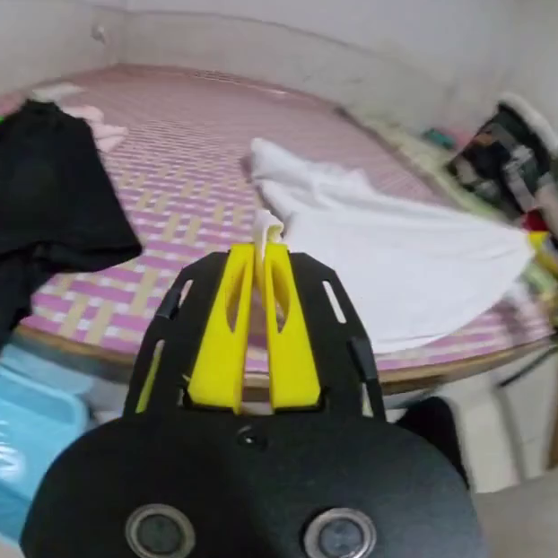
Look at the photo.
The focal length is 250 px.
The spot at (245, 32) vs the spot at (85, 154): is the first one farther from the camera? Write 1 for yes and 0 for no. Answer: 1
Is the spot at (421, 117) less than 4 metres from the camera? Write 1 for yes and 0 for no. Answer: 1
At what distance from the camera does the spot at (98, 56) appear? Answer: It's 1.12 metres away.
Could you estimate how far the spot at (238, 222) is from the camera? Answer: Approximately 0.41 metres.
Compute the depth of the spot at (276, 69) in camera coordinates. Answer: 1.64 metres, roughly.
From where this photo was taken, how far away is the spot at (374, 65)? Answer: Approximately 1.58 metres.
